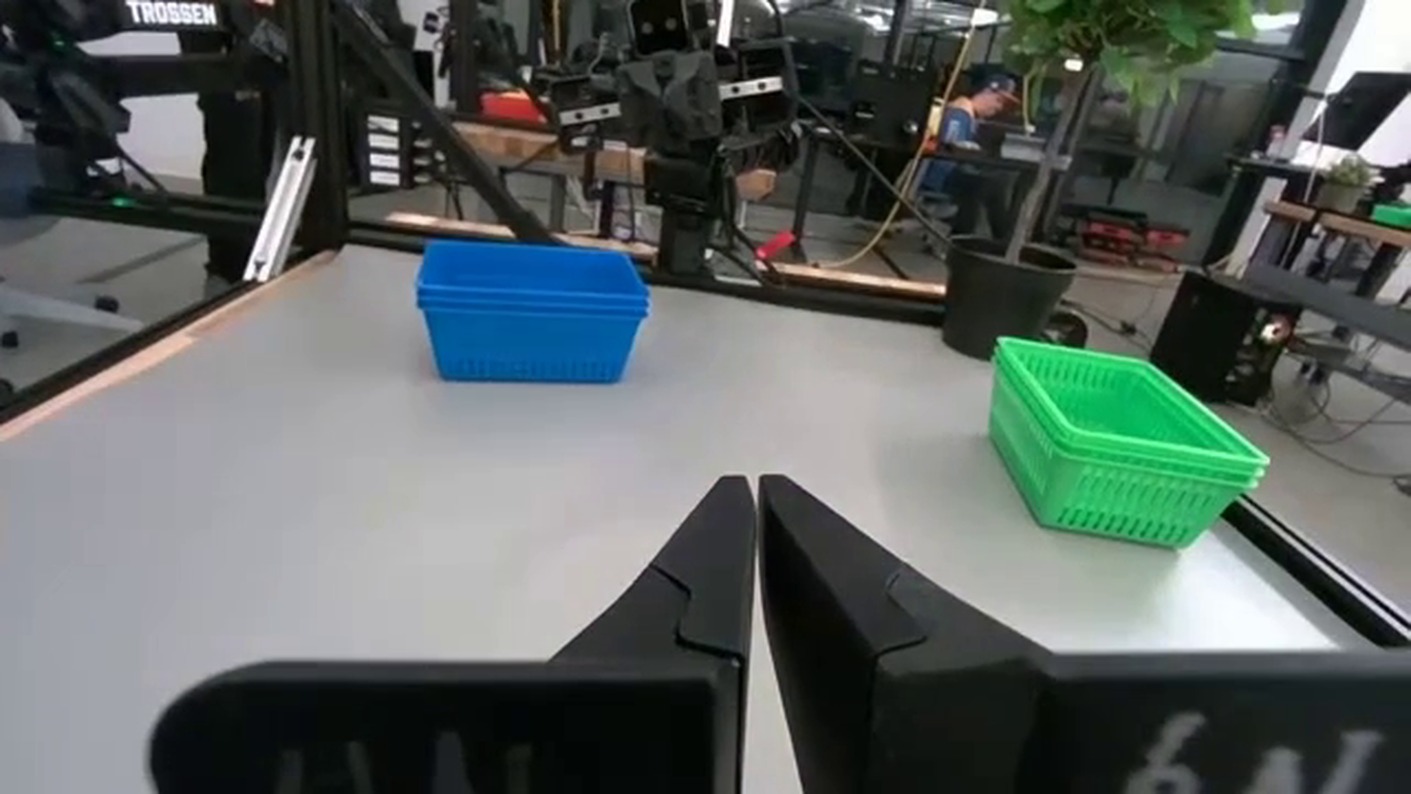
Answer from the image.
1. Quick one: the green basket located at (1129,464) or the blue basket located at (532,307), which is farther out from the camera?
I think the blue basket.
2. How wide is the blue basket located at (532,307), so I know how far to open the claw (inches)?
Roughly 5.8in.
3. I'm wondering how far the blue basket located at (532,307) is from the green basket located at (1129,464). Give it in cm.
Estimated: 37.0cm.
